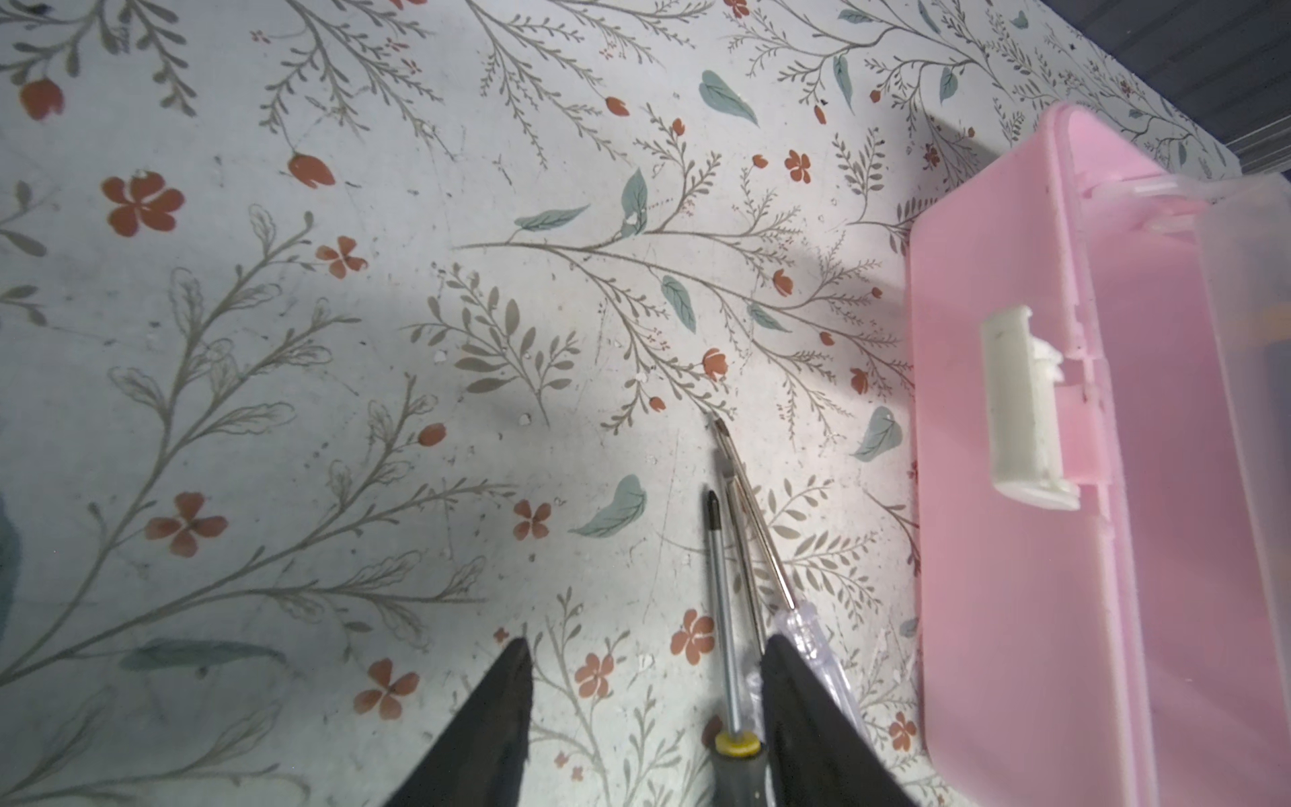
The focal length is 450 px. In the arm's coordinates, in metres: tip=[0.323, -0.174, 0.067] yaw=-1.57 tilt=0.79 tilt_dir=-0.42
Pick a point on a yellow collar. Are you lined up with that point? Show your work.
Yellow collar: at (737, 744)
Going straight down, the gripper lands at: (575, 618)
Error right in the image ≈ 0.050 m
Error up in the image ≈ -0.036 m
Image right, in the arm's axes = (cos(yaw), sin(yaw)) = (cos(-1.57), sin(-1.57)) = (0.001, -1.000)
Image up, in the arm's axes = (-sin(yaw), cos(yaw)) = (1.000, 0.001)
Move = error right × image right + error up × image up = 0.050 × (0.001, -1.000) + (-0.036) × (1.000, 0.001) = (-0.036, -0.050) m
Target = tip + move = (0.323, -0.174) + (-0.036, -0.050) = (0.287, -0.224) m
Distance to move = √((-0.036)² + (-0.050)²) = 0.062 m
Lined up (within 0.02 m)? 0.062 ≥ 0.02, so no
